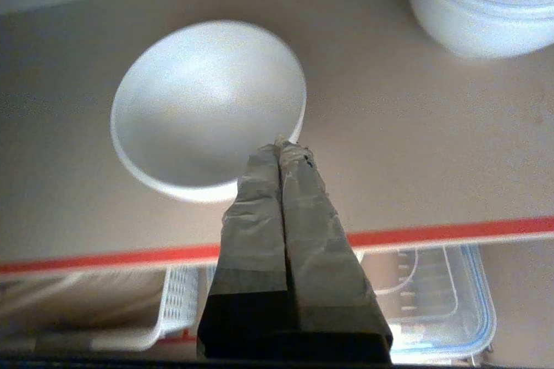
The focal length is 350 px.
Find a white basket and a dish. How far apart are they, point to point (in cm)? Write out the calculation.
White basket: at (115, 314), depth: about 46.0 cm
Dish: at (209, 106), depth: about 26.3 cm
Difference in the image plane: about 27.7 cm
Depth difference = 46.0 - 26.3 = 19.7 cm
Distance = sqrt(difference in the image plane^2 + depth difference^2) = sqrt(27.7^2 + 19.7^2) = 34.0 cm
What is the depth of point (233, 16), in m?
0.32
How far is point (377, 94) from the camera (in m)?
0.27
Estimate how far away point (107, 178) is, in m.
0.27
